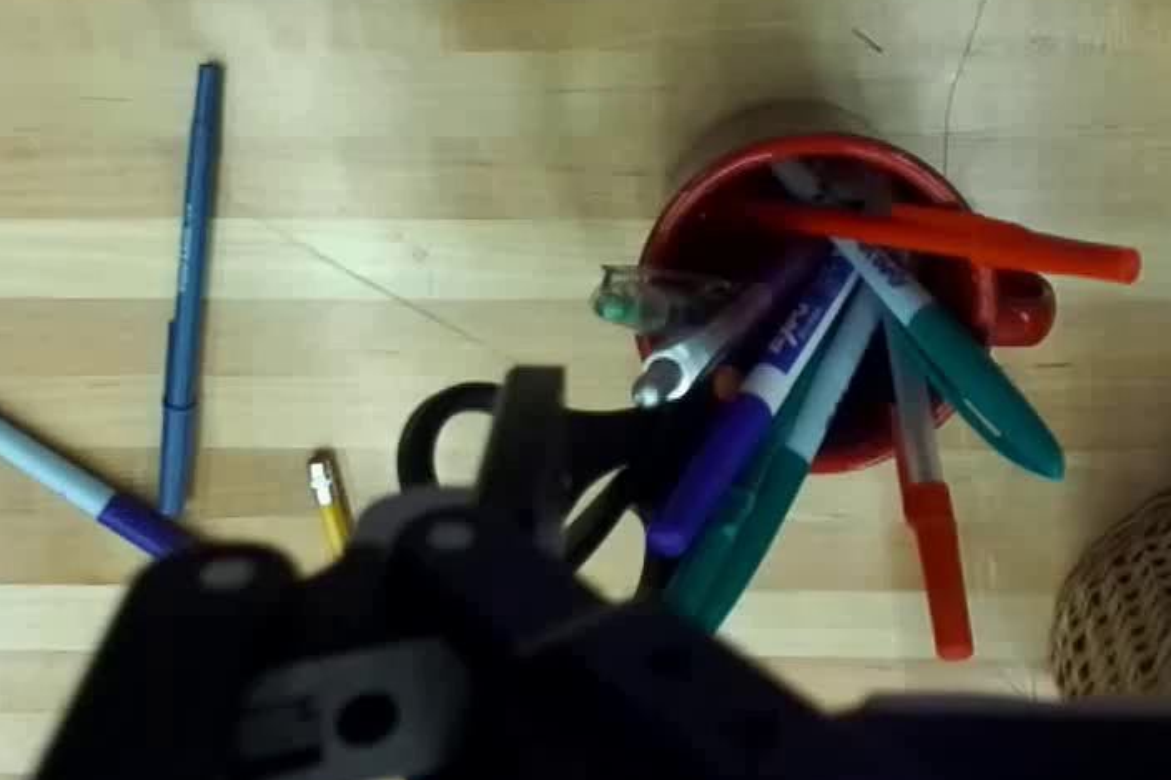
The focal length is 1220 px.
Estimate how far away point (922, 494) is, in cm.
30.1
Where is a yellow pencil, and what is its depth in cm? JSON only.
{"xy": [326, 488], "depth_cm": 40.6}
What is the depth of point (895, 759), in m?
0.078
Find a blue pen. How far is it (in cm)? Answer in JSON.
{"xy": [187, 330], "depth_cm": 39.0}
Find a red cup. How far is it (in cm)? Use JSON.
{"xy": [1000, 301], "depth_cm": 31.1}
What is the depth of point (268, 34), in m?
0.367
